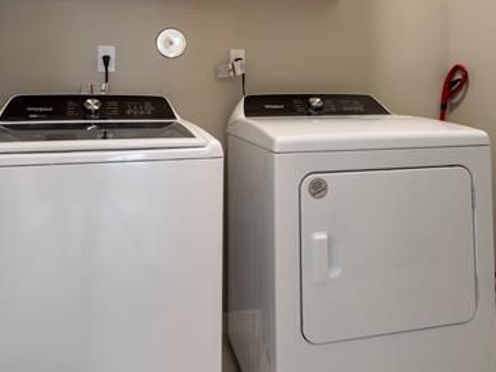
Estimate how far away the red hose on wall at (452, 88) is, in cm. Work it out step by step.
Opposite edges: (462, 64), (441, 120)
Actual size: about 32.2 cm
Apparent size = sqrt((462 - 441)^2 + (120 - 64)^2) = 60 px
Focal length: about 440 px
Depth = focal length * actual size / apparent size = 440 * 32.2 / 60 = 236.1 cm
